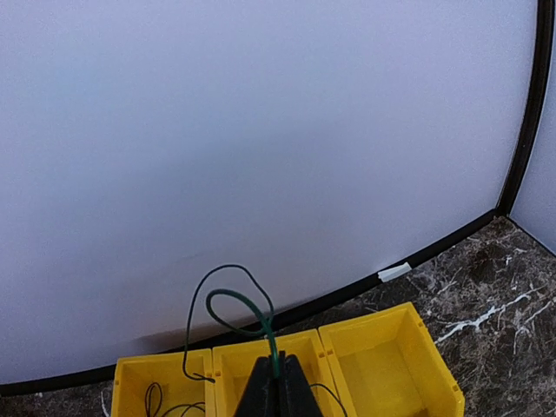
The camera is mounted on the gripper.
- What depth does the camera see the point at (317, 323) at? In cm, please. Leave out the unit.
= 40.3
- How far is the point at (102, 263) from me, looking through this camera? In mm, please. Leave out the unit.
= 291
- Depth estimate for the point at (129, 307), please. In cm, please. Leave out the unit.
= 33.5
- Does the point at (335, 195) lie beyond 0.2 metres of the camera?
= Yes.
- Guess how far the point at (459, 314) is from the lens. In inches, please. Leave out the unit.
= 14.5
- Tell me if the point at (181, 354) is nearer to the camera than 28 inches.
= Yes.
